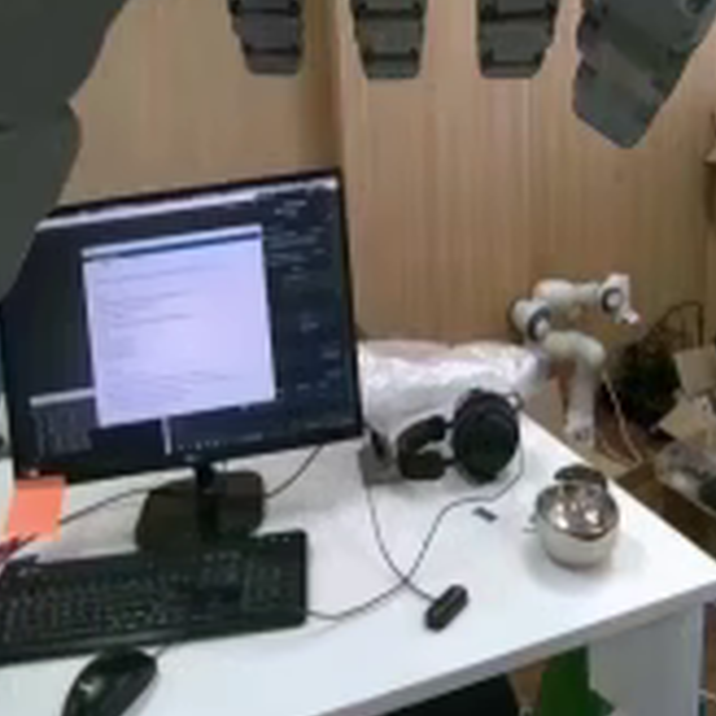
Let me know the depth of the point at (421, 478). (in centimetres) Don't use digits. one hundred centimetres
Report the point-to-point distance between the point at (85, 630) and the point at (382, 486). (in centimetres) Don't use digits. forty-seven centimetres
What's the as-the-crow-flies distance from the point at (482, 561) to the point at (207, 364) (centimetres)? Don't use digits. forty-six centimetres
